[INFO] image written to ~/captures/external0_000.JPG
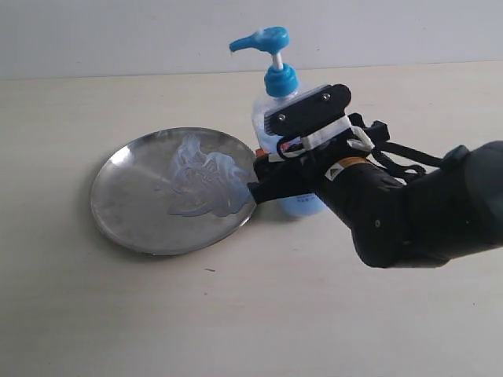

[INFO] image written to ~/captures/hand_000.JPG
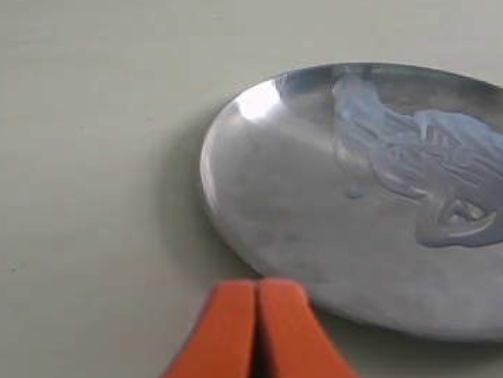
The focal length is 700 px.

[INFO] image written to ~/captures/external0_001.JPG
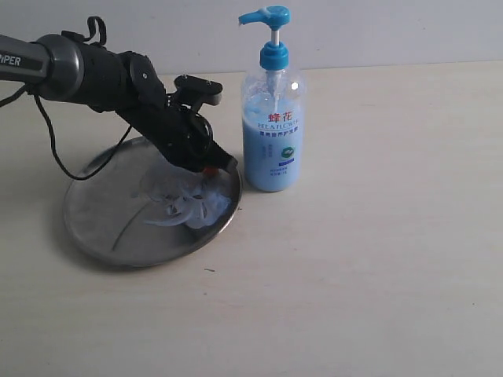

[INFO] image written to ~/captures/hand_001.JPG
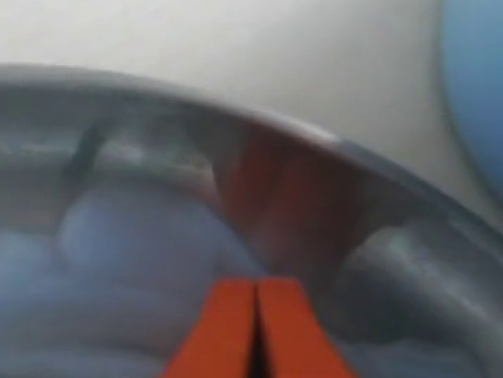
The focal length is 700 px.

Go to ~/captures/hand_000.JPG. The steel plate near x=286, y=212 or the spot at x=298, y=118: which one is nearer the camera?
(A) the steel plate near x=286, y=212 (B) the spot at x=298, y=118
(A) the steel plate near x=286, y=212

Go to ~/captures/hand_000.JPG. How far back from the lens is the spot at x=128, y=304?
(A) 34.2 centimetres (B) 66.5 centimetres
(A) 34.2 centimetres

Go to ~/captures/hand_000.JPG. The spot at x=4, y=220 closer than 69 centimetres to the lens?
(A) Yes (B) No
(A) Yes

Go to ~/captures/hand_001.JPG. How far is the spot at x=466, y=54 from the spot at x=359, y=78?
2.1 centimetres

